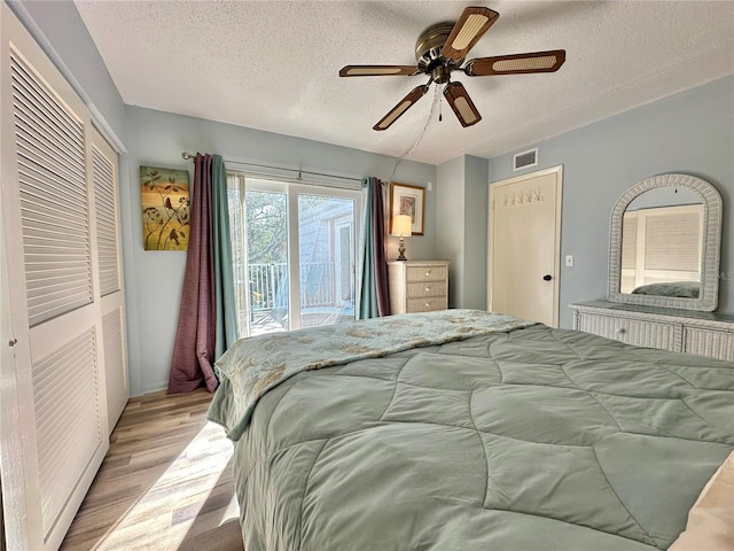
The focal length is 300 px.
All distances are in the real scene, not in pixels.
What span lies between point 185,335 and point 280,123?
2.08m

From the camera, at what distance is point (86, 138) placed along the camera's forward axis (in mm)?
1656

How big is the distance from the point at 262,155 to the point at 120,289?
1.67 m

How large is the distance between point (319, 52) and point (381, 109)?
81 cm

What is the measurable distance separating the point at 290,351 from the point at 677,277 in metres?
2.95

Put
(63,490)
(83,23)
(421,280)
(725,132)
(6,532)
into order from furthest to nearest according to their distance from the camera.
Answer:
(421,280)
(725,132)
(83,23)
(63,490)
(6,532)

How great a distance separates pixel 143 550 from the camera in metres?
1.22

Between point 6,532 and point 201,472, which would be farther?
point 201,472

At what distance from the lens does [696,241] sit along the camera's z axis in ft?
7.43

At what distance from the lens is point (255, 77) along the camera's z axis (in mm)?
2102

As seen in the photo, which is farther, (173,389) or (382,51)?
(173,389)

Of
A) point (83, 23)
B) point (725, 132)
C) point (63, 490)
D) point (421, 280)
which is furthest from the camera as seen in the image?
point (421, 280)

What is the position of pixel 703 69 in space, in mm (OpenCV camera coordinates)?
(2249, -1376, 2033)

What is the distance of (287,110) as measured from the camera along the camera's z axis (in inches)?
101

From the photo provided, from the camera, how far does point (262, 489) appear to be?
2.58 feet

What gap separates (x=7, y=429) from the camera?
34.9 inches

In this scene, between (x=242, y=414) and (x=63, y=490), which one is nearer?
(x=242, y=414)

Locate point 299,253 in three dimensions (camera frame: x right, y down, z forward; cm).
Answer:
(-72, -24, 325)

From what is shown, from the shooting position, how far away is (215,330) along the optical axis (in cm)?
273

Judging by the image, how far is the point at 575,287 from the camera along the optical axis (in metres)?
2.98

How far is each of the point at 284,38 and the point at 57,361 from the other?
1955 millimetres

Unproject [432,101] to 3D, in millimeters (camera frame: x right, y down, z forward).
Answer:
(523, -1377, 2412)

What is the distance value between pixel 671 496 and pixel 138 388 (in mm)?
3242
